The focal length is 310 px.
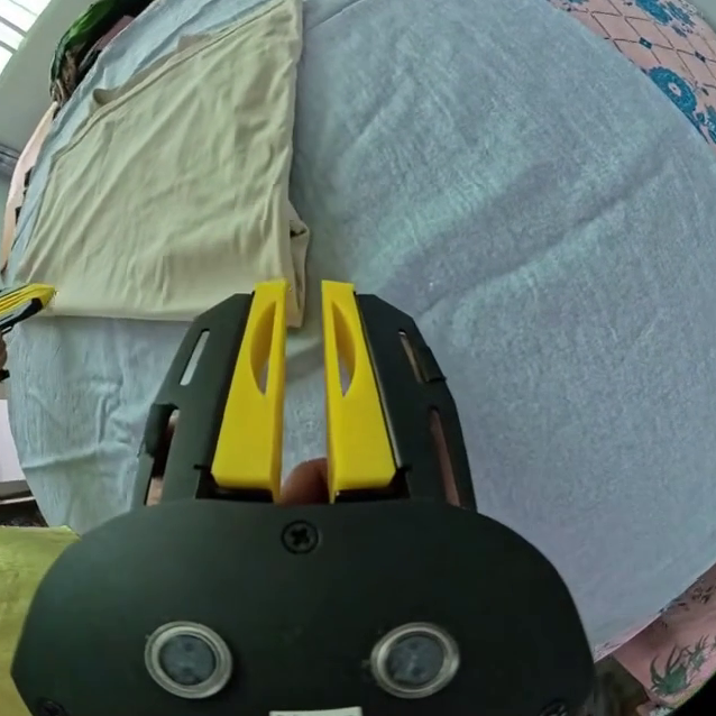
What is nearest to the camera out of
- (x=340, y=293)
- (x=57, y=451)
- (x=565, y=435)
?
(x=340, y=293)

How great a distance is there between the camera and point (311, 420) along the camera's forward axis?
18.9 cm

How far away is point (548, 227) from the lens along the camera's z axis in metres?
0.149

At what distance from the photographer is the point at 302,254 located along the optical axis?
18.6cm

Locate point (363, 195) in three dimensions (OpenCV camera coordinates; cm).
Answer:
(0.5, -10.1, 17.9)

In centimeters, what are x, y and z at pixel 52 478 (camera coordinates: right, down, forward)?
(-43.7, 21.0, 30.8)

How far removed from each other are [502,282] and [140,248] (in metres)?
0.302

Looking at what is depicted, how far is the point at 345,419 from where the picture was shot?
0.246 feet

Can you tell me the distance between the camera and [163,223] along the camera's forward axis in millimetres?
228

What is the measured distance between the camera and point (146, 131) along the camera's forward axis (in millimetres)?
249

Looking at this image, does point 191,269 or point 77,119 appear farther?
point 77,119

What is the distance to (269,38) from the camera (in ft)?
0.610

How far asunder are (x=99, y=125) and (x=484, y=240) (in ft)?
1.831

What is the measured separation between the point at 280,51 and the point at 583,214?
279 mm

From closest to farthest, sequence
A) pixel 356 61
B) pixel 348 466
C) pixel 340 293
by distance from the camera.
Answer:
pixel 348 466 < pixel 340 293 < pixel 356 61

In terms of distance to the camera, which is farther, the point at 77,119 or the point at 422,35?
the point at 77,119

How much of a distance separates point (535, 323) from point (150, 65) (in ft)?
1.824

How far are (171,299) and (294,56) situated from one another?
23.9 centimetres

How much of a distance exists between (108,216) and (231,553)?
39.4 centimetres

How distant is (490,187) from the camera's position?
0.156 metres

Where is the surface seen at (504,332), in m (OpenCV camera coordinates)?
(0.078, -0.011, 0.158)

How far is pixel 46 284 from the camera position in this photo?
0.298m

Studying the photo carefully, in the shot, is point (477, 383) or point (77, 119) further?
point (77, 119)
